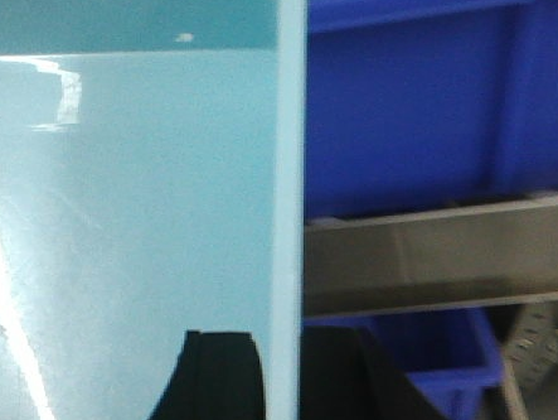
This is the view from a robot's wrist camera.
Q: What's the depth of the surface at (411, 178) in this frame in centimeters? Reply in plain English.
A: Its depth is about 40.8 cm.
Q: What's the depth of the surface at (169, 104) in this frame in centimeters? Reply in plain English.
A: Roughly 21.2 cm from the viewpoint.
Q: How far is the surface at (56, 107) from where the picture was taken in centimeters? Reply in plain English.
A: Maybe 21.0 cm.
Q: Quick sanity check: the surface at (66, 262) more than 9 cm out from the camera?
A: yes
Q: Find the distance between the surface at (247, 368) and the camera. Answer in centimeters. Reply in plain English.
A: I'd estimate 9.2 cm.
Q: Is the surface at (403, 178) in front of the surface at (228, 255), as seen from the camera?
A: no
